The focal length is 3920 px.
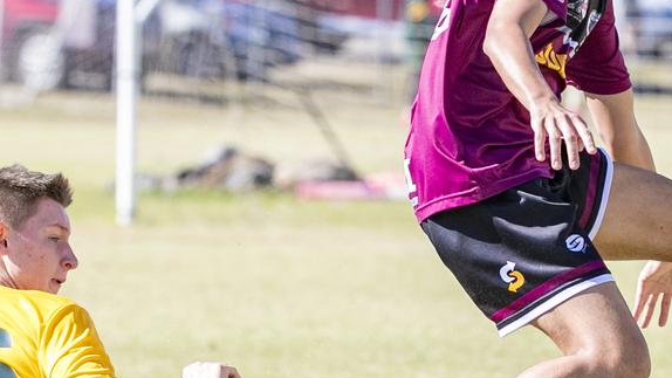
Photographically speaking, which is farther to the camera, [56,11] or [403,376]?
[56,11]

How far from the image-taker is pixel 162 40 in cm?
4199

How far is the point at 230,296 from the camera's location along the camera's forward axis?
73.3 feet

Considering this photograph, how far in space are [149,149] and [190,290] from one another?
819 inches

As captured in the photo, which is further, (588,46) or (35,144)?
(35,144)

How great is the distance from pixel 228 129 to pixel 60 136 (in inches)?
196

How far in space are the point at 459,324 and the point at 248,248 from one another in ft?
23.2

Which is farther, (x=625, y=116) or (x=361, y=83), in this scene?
(x=361, y=83)

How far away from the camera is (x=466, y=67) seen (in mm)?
9380

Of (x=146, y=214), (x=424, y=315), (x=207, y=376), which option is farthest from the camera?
(x=146, y=214)

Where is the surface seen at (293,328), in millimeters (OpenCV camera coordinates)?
(-217, 708, 19918)

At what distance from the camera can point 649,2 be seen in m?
49.0

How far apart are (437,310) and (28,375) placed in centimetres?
1313

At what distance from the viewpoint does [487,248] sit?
9167 millimetres

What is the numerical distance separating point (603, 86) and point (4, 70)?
46399mm

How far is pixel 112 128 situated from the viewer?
172 feet

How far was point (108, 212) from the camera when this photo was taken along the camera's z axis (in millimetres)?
31828

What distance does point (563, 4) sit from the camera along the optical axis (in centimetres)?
919

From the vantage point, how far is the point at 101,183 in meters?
36.8

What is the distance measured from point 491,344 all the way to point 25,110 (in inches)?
1433

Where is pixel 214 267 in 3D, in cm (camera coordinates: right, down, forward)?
(-78, 51, 2524)

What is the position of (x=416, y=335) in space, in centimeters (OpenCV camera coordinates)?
(41, 74, 1985)

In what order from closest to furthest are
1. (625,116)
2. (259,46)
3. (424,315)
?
(625,116) → (424,315) → (259,46)
